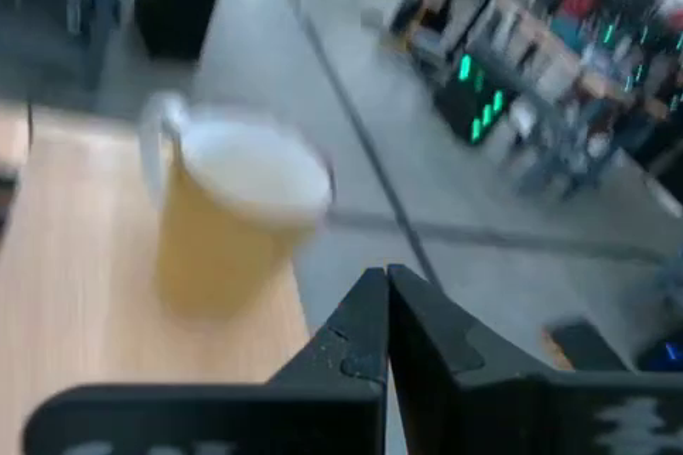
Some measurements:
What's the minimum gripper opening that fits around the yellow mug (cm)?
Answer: 10.7 centimeters
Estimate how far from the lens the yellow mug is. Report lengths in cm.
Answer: 23.9 centimeters
